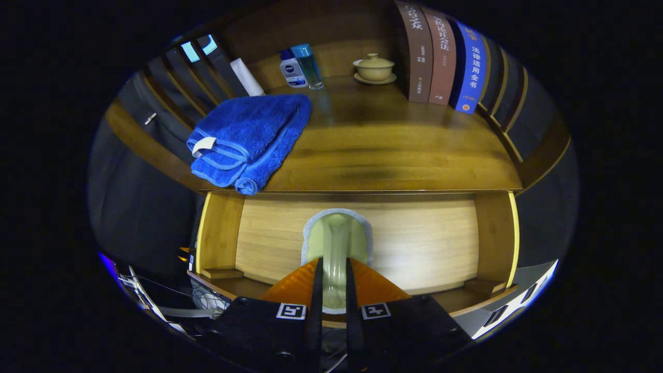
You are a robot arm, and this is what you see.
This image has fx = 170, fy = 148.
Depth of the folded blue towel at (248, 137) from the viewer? 180mm.
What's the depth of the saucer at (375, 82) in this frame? 253mm.
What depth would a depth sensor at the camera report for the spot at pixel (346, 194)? 193mm.
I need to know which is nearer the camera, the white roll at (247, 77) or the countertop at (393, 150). The countertop.
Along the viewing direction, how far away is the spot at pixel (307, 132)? 237mm.
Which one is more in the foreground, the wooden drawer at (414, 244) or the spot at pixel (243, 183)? The spot at pixel (243, 183).
